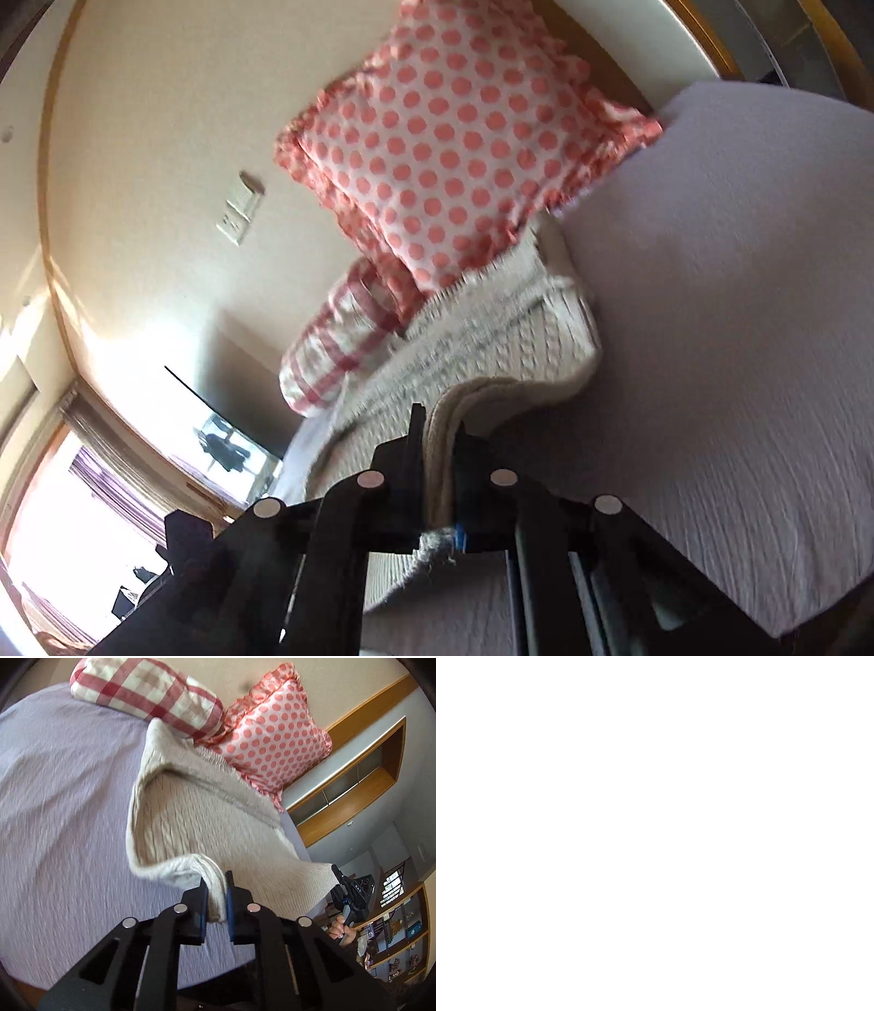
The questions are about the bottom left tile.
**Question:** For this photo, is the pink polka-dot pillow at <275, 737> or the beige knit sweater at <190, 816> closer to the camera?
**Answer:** the beige knit sweater

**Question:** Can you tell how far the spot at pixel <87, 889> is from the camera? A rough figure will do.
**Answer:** 10 cm

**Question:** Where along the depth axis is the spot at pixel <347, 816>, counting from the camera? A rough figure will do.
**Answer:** 153 cm

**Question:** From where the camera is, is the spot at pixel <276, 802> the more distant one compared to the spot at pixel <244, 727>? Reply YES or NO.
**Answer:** YES

